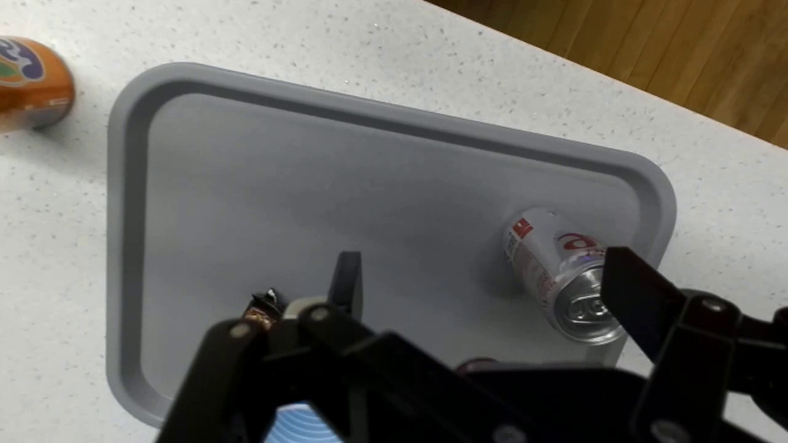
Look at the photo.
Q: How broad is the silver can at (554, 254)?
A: 0.049 meters
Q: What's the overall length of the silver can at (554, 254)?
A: 0.110 meters
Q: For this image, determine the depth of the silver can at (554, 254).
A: 0.277 meters
